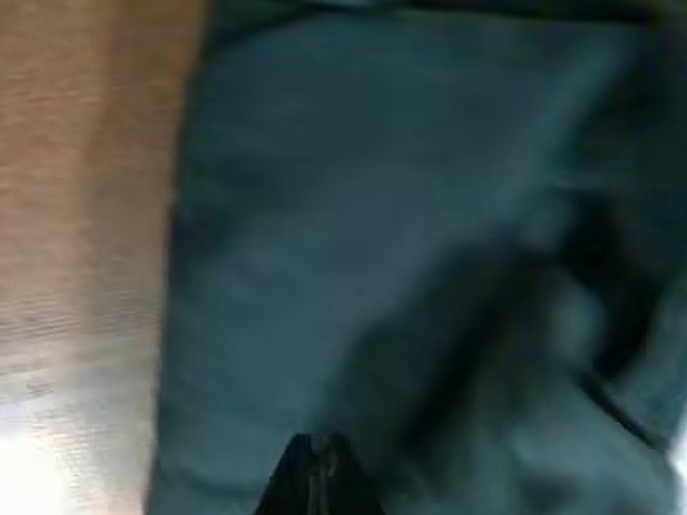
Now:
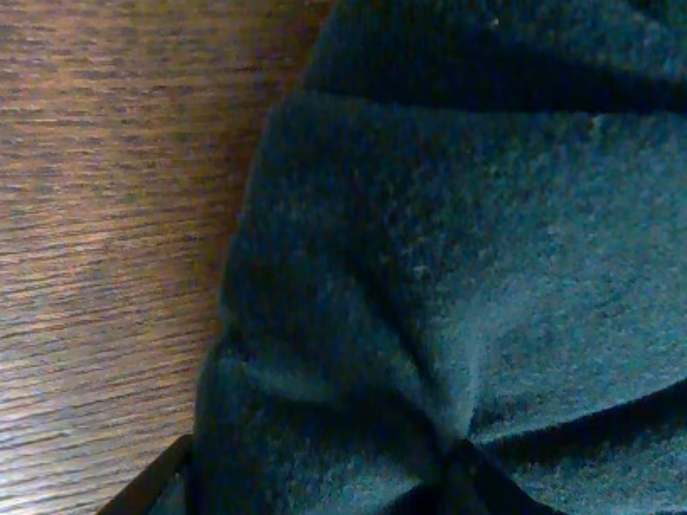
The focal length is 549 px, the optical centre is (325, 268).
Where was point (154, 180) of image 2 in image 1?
[159, 134]
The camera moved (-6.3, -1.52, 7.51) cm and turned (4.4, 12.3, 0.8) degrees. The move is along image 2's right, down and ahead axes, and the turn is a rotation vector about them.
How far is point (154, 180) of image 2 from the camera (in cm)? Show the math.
Same point in image 1: (159, 134)
Lens distortion: small
Corrected for the turn = (159, 134) rotated by (-4.4, -12.3, -0.8) degrees = (21, 171)
Parallax in x = 21 - 154 = -133 px
Pixels from centre = 21 - 325 = -304 px
Depth = (focal length * move right - pixels from centre * move ahead) / parallax = (549 * (-6.3) - (-304) * 7.51) / (-133) = (-3458.7 - (-2283.04)) / (-133) = -1175.66 / (-133) = 8.8 cm
